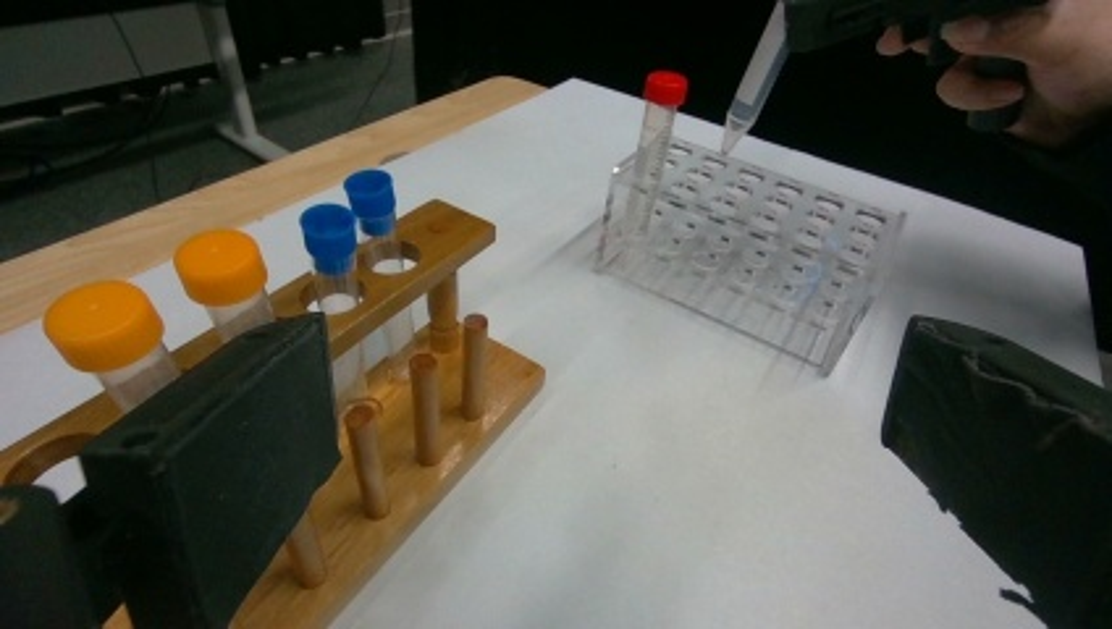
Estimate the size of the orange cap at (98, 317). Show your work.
Actual span ≈ 2.2 cm
Edges: (82, 285), (122, 365)
Span in the image = sqrt((122 - 82)^2 + (365 - 285)^2) = 89 px
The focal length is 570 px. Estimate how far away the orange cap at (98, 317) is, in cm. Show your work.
Distance = focal length * actual span / span in the image = 570 * 2.2 / 89 = 14.1 cm
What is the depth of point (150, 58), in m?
1.432
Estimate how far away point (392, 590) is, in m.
0.211
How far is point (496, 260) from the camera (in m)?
0.372
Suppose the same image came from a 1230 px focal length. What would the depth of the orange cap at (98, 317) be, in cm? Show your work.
Distance = focal length * actual span / span in the image = 1230 * 2.2 / 89 = 30.4 cm
